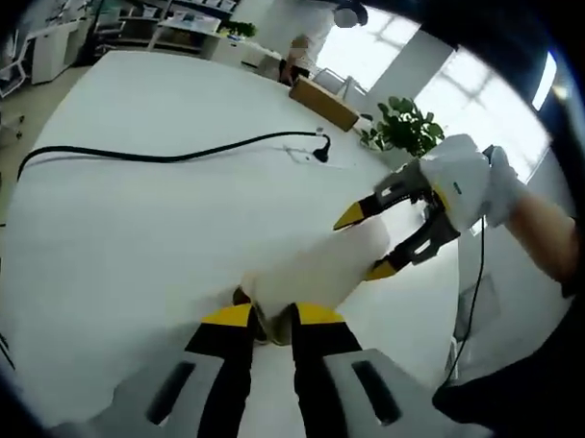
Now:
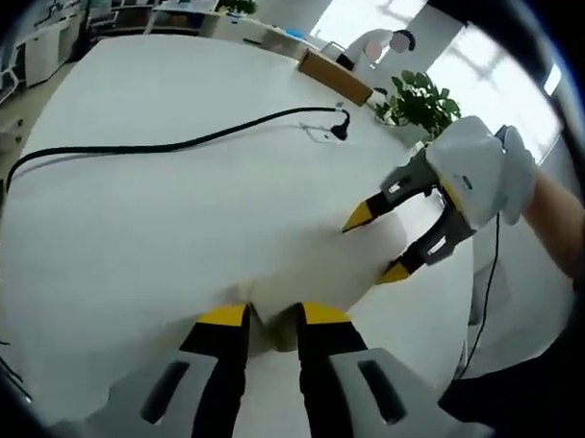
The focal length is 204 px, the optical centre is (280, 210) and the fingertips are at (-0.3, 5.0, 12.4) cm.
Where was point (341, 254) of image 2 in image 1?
[329, 253]
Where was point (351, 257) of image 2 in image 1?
[339, 256]
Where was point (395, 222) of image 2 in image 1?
[381, 227]
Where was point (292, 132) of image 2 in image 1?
[275, 153]
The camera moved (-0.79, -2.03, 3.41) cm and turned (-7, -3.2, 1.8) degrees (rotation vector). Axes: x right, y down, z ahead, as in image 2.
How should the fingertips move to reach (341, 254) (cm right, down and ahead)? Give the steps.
In image 1: (329, 253)
Lens distortion: small
Without the rotation = (329, 253) rotated by (7, 3.2, -1.8) degrees = (341, 226)
Parallax in y = 226 - 254 = -28 px
Pixels from centre = 226 - 210 = 16 px
Depth = (focal length * move down - pixels from centre * move ahead) / parallax = (204 * (-2.03) - 16 * 3.41) / (-28) = (-414.12 - 54.56) / (-28) = -468.68 / (-28) = 16.7 cm
Right of the camera: about 5.2 cm
Down from the camera: about 3.8 cm
Offset = (right, down, depth) - fingertips = (5.2, 3.8, 16.7) - (-0.3, 5.0, 12.4) = (5.5, -1.2, 4.3) cm
Would closing now pinch that exact spot? no
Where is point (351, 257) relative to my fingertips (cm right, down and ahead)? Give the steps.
In image 1: (339, 256)
Lens distortion: small
Without the rotation = (339, 256) rotated by (7, 3.2, -1.8) degrees = (351, 229)
Parallax in y = 229 - 257 = -28 px
Pixels from centre = 229 - 210 = 19 px
Depth = (focal length * move down - pixels from centre * move ahead) / parallax = (204 * (-2.03) - 19 * 3.41) / (-28) = (-414.12 - 64.79) / (-28) = -478.91 / (-28) = 17.1 cm
Right of the camera: about 6.4 cm
Down from the camera: about 4.3 cm
Offset = (right, down, depth) - fingertips = (6.4, 4.3, 17.1) - (-0.3, 5.0, 12.4) = (6.7, -0.7, 4.7) cm
Would closing now pinch that exact spot? no
